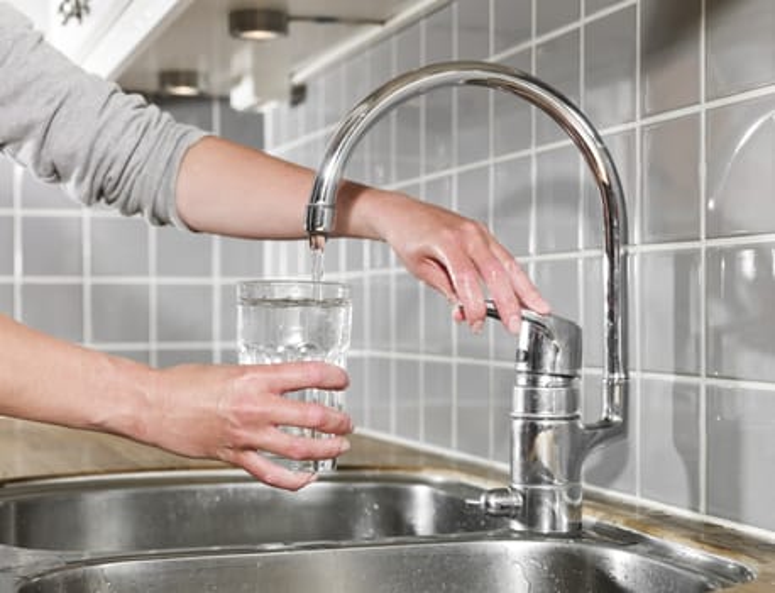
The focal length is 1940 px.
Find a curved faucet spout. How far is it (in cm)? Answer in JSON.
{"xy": [581, 139], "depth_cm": 134.3}
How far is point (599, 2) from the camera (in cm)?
149.5
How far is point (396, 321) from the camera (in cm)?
191.6
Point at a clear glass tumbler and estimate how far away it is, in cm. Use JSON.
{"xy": [295, 336], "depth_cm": 124.0}
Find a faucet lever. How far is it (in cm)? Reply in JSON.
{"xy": [545, 344], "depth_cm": 134.7}
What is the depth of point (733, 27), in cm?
132.7
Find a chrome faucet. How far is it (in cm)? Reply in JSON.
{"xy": [540, 336], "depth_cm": 134.8}
